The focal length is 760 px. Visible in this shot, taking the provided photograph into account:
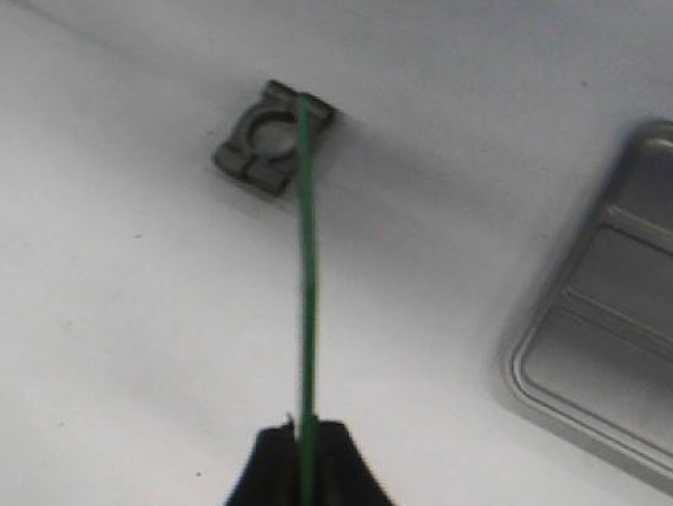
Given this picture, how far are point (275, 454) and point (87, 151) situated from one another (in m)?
0.334

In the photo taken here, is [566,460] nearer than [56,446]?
Yes

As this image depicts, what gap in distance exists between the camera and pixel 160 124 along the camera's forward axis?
40.0 centimetres

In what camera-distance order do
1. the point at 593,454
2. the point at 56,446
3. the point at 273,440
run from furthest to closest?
1. the point at 56,446
2. the point at 593,454
3. the point at 273,440

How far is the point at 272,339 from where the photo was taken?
35.9cm

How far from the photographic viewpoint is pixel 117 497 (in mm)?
345

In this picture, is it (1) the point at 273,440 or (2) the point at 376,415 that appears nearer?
(1) the point at 273,440

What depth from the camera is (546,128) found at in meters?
0.375

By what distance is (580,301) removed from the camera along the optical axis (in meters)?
0.346

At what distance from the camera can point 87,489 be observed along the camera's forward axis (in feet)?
1.139

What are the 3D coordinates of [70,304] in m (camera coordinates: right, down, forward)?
(-0.133, 0.026, 0.376)

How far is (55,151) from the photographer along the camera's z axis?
1.321ft

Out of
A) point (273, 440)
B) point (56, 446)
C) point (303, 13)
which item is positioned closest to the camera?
point (273, 440)

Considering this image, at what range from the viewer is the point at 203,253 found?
0.376 meters

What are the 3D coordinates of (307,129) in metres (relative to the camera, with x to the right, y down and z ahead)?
(-0.014, -0.060, 0.376)

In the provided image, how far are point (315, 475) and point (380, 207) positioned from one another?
0.927 ft

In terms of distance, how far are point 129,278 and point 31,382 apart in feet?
0.226

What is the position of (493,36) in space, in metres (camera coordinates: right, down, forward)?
(0.078, -0.108, 0.393)

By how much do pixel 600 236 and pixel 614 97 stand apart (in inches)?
2.80

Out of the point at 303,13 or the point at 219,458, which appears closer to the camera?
the point at 219,458

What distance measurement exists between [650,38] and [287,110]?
17.7 centimetres

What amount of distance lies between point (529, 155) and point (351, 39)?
11.0 centimetres

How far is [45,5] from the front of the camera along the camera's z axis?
16.97 inches
